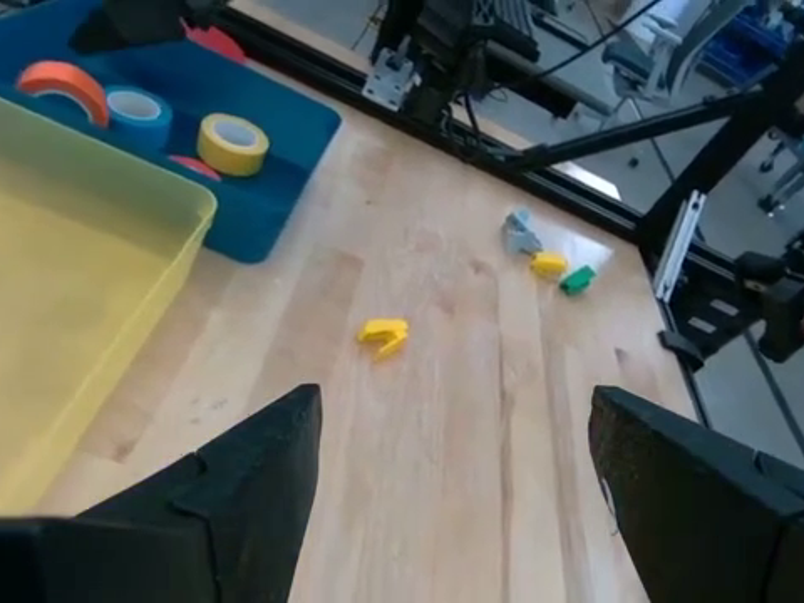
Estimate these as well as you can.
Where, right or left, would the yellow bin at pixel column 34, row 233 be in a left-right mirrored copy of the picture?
right
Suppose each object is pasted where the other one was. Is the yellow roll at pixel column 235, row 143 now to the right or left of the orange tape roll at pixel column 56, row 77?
left
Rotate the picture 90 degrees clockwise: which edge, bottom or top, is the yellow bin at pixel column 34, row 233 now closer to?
top
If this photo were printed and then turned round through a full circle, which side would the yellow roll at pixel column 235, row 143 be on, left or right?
left
